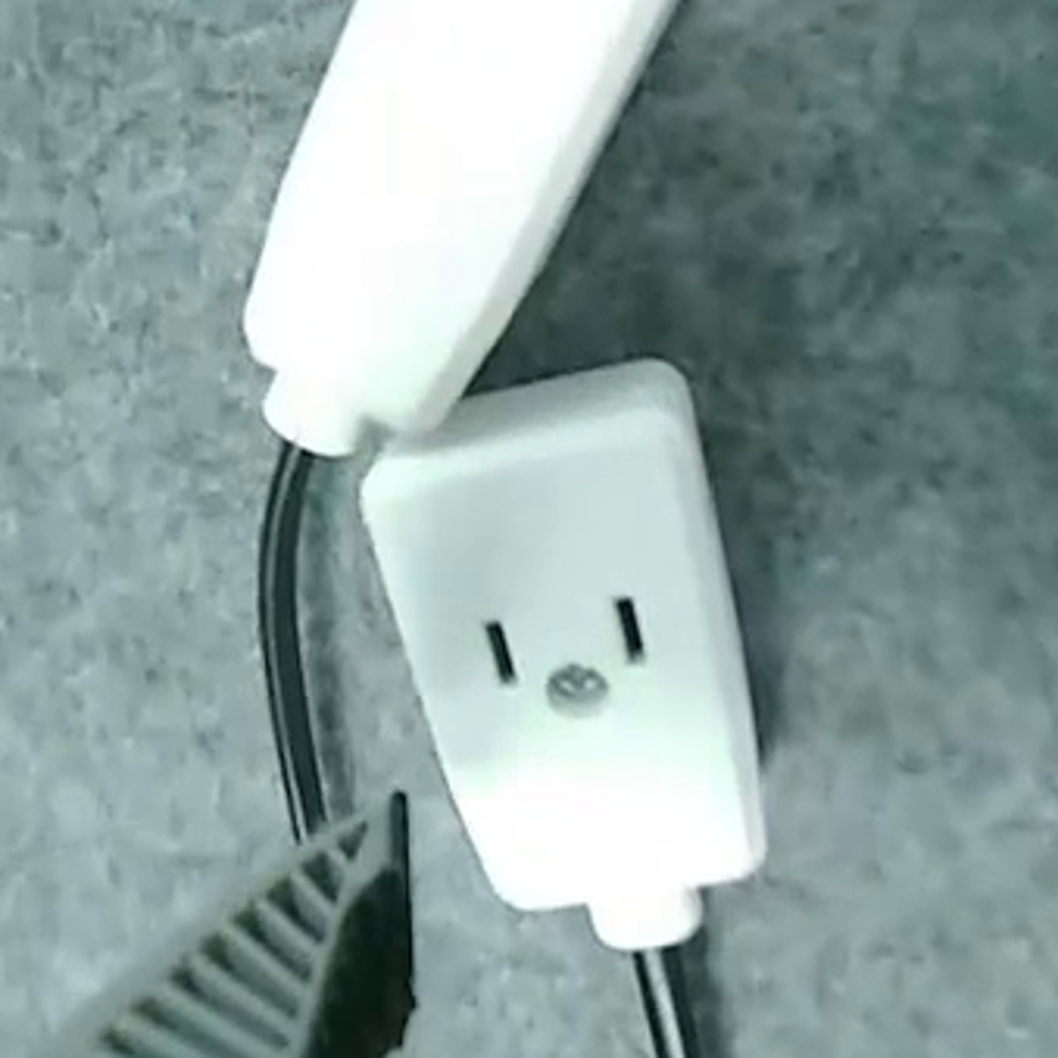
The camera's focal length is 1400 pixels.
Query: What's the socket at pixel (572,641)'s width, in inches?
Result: 1.2 inches
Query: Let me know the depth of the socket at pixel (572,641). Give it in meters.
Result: 0.125 meters
